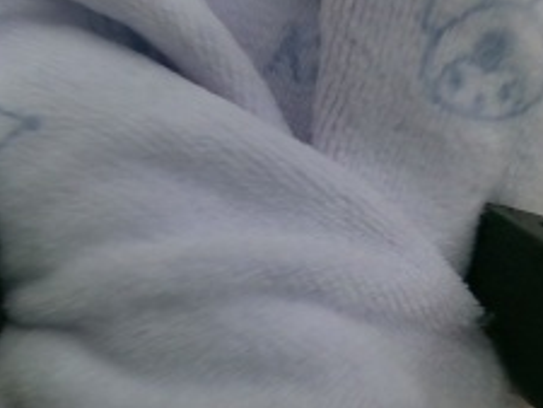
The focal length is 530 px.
The actual distance between the lavender printed cloth @ (x=213, y=274) and the point at (x=493, y=39) is close to 0.062 m.
The camera's distance to the point at (x=37, y=44) comes out to 0.084 m.
The camera's distance to the lavender printed cloth @ (x=213, y=274) comes out to 0.080 m.
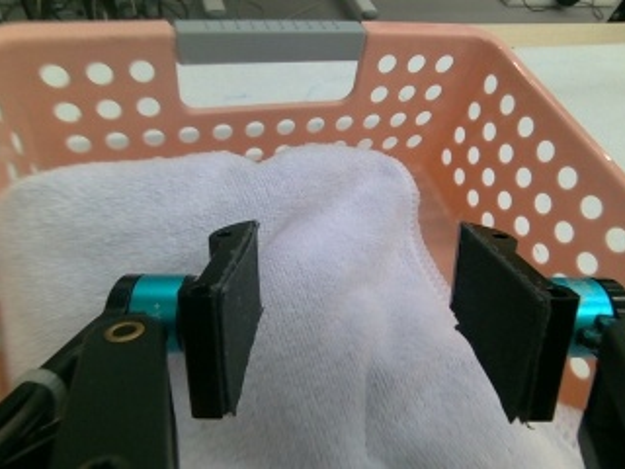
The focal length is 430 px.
The actual distance between the grey handle @ (x=268, y=40) and the point at (x=79, y=155) is close to 0.094 m.
The camera's distance to the grey handle @ (x=268, y=40) comes out to 0.169 m.
The camera's distance to the point at (x=622, y=131) comes out to 0.319 m.
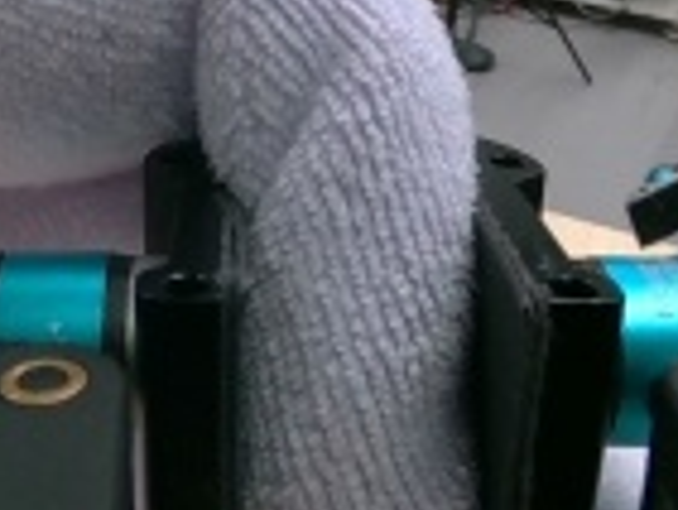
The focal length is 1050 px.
The actual distance between the point at (x=488, y=382) and the point at (x=117, y=228) is close to 0.041 m.
The camera's distance to the point at (x=488, y=382) comes out to 0.088 m.
The camera's distance to the point at (x=194, y=180) comes out to 0.091 m.
